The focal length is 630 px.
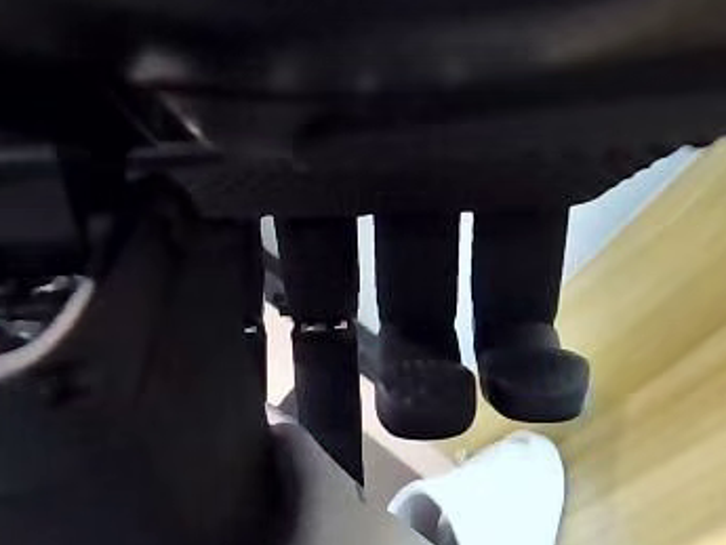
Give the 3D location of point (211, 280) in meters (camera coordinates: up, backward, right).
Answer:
(-0.001, -0.070, -0.017)

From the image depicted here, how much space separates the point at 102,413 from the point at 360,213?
36mm

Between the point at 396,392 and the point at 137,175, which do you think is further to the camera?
the point at 396,392

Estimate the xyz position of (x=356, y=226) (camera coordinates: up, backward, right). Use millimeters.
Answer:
(9, -127, -1)

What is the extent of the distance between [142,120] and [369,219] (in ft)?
0.24

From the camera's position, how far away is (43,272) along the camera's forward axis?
5.7 cm

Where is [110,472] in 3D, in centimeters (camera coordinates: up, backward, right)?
(-1.9, -5.9, -2.5)

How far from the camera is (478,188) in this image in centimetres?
7.2

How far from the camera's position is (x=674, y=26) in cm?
5.3

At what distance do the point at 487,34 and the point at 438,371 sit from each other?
79mm

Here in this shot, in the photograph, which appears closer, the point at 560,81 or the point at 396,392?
the point at 560,81

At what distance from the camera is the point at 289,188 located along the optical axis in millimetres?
68

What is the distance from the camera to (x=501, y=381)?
0.388 feet

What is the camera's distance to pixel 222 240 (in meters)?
0.07

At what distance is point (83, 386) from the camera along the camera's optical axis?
0.176 feet

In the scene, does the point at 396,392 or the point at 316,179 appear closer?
the point at 316,179

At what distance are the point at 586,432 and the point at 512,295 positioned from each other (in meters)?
0.21

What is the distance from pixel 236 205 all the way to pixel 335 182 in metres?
0.01

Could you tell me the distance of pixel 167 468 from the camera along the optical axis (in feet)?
0.21

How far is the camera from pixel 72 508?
0.06 m
